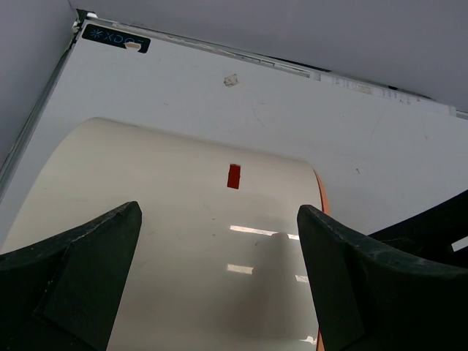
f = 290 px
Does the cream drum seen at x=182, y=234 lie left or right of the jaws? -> left
